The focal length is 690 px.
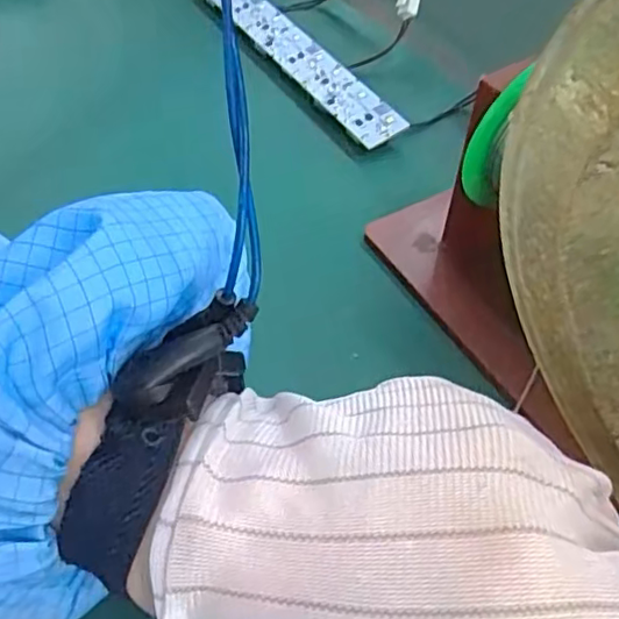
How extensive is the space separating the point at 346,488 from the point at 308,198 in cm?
19.7

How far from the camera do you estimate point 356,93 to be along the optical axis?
34.8 cm

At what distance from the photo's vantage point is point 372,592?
0.132 meters

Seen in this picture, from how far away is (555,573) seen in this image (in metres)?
0.128

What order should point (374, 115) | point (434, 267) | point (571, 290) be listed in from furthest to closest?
1. point (374, 115)
2. point (434, 267)
3. point (571, 290)

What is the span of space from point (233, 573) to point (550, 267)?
10.2 cm

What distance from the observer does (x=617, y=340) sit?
187 millimetres

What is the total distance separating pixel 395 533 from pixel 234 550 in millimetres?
32

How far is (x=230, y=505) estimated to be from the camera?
14.5 centimetres

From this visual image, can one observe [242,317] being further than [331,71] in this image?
No

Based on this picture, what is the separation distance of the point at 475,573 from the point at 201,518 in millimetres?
52

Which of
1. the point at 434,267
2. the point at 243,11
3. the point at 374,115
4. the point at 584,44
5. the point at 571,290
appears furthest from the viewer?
the point at 243,11

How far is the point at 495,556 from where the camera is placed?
5.09 inches

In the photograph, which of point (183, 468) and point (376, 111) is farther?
point (376, 111)

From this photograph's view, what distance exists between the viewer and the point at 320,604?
0.134m

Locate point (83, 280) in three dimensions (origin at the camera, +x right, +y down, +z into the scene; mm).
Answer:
(-48, -6, 142)

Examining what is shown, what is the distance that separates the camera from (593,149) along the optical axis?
13.7 cm

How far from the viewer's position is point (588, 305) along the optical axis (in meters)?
0.180

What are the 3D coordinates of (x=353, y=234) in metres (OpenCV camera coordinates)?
(0.019, -0.033, 0.303)

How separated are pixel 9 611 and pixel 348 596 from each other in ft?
0.287

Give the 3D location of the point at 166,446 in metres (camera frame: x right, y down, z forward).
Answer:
(-0.031, 0.029, 0.150)

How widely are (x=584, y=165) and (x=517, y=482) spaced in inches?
2.50

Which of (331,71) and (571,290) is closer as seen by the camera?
(571,290)
